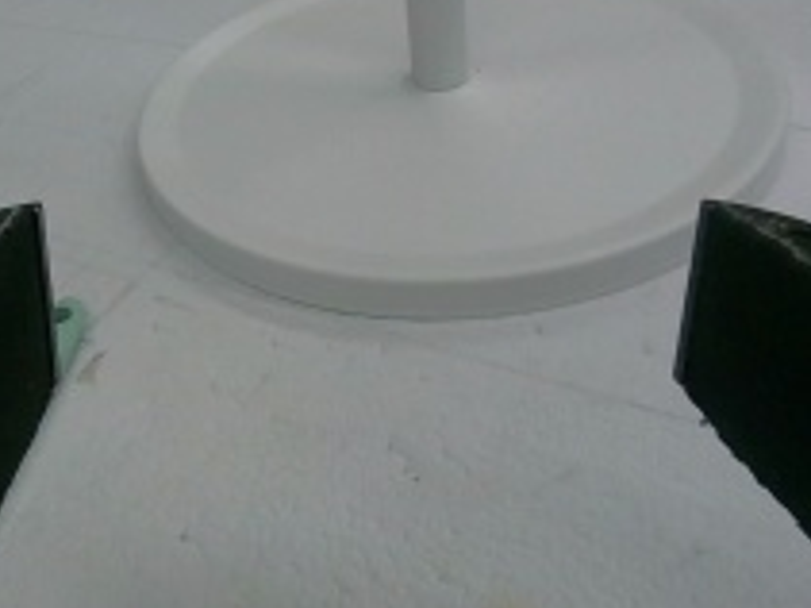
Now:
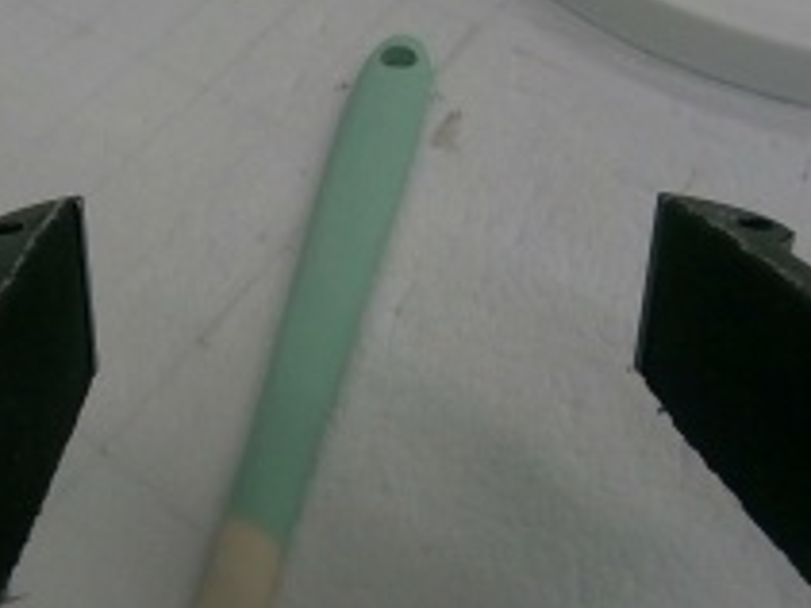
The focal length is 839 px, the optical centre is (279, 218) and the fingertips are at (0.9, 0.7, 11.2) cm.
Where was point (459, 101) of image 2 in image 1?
[106, 343]
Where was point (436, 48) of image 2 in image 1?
[99, 303]
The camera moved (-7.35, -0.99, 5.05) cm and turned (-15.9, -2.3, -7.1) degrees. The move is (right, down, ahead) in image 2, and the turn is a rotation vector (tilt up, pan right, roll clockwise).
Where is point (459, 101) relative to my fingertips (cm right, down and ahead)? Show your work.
Match in image 1: (106, 343)
Lens distortion: small
With the camera's turn undone = (106, 343) rotated by (15.9, 2.3, 7.1) degrees = (141, 89)
Parallax in x = 141 - 459 = -318 px
Pixels from centre = 141 - 279 = -138 px
Depth = (focal length · move right - pixels from centre · move ahead) / parallax = (839 · (-7.35) - (-138) · 5.05) / (-318) = (-6166.65 - (-696.9)) / (-318) = -5469.75 / (-318) = 17.2 cm
Right of the camera = (x - centre x) · depth / focal length = (459 - 279) · 17.2 / 839 = 3.7 cm
Down from the camera = (y - centre y) · depth / focal length = (101 - 218) · 17.2 / 839 = -2.4 cm
Offset = (right, down, depth) - fingertips = (3.7, -2.4, 17.2) - (0.9, 0.7, 11.2) = (2.8, -3.1, 6.0) cm
Is that point where the fingertips would close? no
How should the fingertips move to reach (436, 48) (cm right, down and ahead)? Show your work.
Match in image 1: (99, 303)
Lens distortion: small
With the camera's turn undone = (99, 303) rotated by (15.9, 2.3, 7.1) degrees = (137, 48)
Parallax in x = 137 - 436 = -299 px
Pixels from centre = 137 - 279 = -142 px
Depth = (focal length · move right - pixels from centre · move ahead) / parallax = (839 · (-7.35) - (-142) · 5.05) / (-299) = (-6166.65 - (-717.1)) / (-299) = -5449.55 / (-299) = 18.2 cm
Right of the camera = (x - centre x) · depth / focal length = (436 - 279) · 18.2 / 839 = 3.4 cm
Down from the camera = (y - centre y) · depth / focal length = (48 - 218) · 18.2 / 839 = -3.7 cm
Offset = (right, down, depth) - fingertips = (3.4, -3.7, 18.2) - (0.9, 0.7, 11.2) = (2.5, -4.4, 7.0) cm
Is that point where the fingertips would close? no
